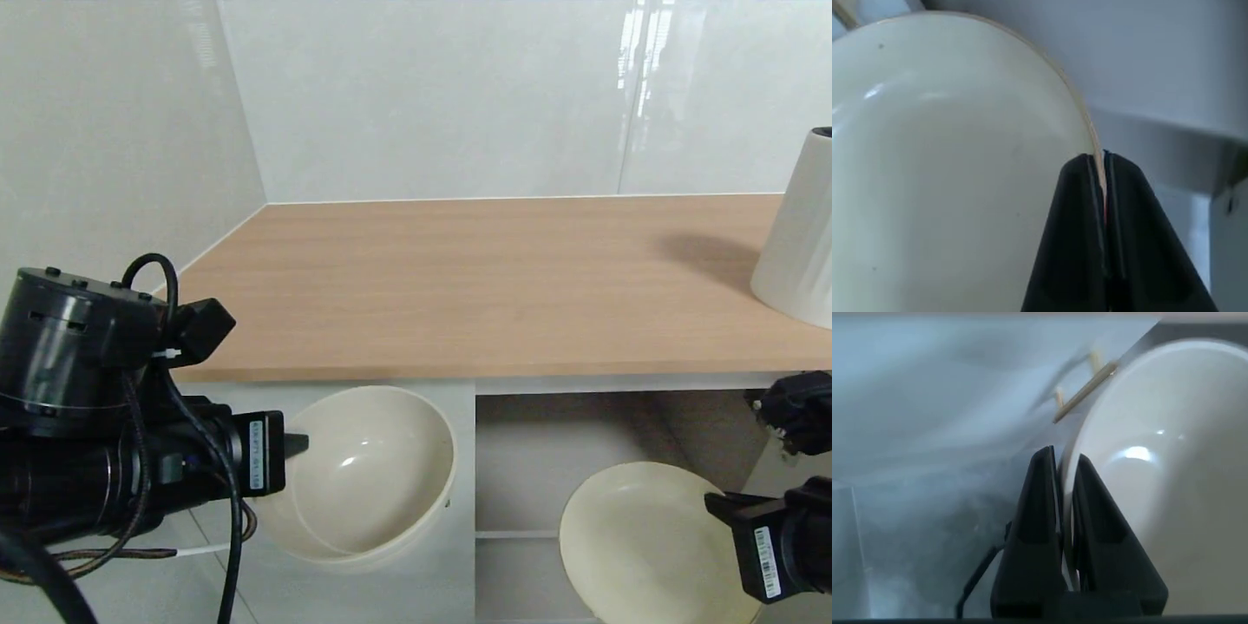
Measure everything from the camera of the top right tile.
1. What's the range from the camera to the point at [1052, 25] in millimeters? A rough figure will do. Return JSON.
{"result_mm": 562}
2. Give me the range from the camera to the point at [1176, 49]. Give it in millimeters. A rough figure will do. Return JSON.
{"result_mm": 524}
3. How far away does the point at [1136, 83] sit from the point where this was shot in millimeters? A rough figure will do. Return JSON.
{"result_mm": 532}
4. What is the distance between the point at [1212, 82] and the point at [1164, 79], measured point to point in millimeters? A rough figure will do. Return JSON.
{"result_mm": 56}
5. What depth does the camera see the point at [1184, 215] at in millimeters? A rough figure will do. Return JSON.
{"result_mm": 824}
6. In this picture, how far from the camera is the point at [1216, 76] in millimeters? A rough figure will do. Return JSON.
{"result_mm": 509}
